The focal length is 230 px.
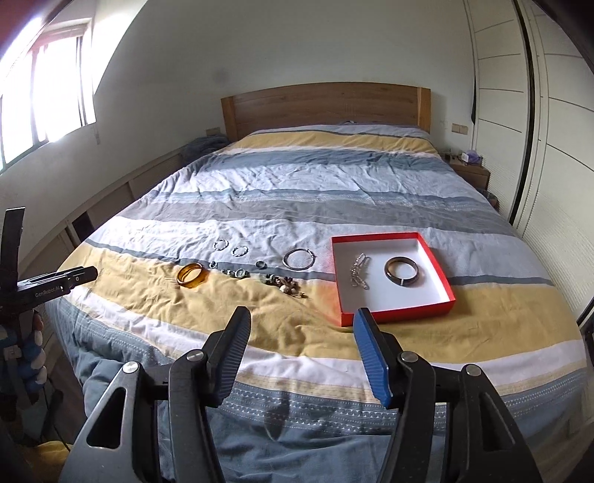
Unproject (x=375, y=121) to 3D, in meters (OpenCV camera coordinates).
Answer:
(0.614, -1.094, 1.615)

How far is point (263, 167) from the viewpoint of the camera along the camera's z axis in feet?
3.69

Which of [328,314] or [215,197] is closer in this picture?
[328,314]

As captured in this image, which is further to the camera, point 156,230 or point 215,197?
point 215,197

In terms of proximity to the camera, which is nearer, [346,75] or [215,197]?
[215,197]

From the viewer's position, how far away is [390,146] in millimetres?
1331

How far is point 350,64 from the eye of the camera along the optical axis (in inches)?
54.59

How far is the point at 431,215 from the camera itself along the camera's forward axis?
1.929 feet

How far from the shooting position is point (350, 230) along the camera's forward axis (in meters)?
0.57

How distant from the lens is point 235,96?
5.564ft

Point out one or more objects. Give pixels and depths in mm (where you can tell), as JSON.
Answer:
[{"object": "silver chain", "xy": [355, 271]}, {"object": "dark bangle", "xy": [402, 271]}, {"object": "red box", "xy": [438, 268], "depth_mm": 383}]

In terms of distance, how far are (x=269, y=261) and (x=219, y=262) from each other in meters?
0.12

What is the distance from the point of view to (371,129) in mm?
1456

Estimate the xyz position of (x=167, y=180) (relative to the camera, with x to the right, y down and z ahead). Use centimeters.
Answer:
(-75.9, -40.6, 108.1)

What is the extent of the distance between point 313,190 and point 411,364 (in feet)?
2.60

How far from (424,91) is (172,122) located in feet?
7.40

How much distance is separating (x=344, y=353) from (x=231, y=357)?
27.2 centimetres

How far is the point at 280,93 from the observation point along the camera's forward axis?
1.63m
